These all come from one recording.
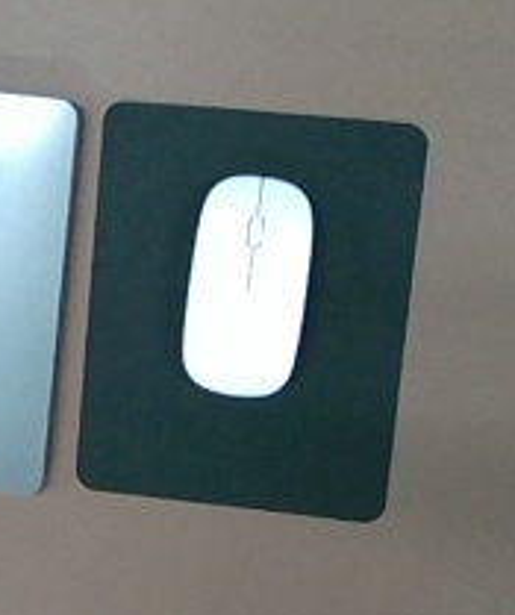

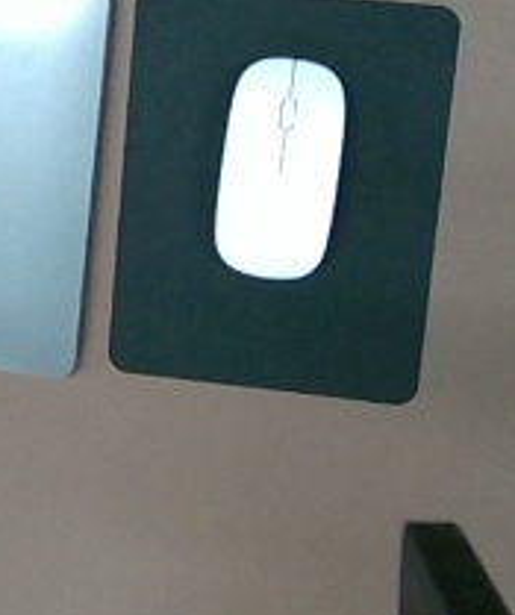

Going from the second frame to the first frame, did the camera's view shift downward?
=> No.
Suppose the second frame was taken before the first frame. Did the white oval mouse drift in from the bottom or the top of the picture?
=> The top.
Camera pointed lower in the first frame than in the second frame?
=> No.
